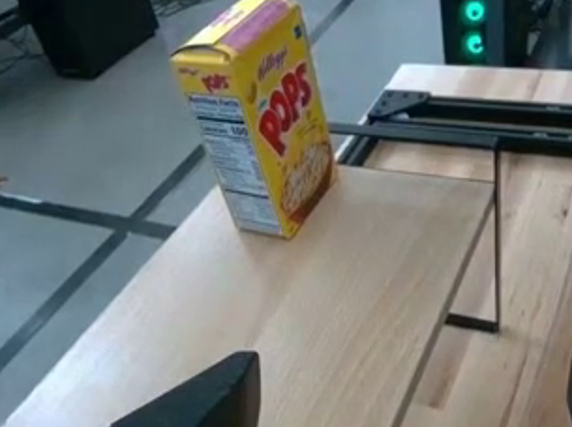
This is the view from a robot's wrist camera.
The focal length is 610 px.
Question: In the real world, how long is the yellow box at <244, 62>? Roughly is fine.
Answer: about 0.13 m

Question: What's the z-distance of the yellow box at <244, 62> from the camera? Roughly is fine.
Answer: about 0.31 m

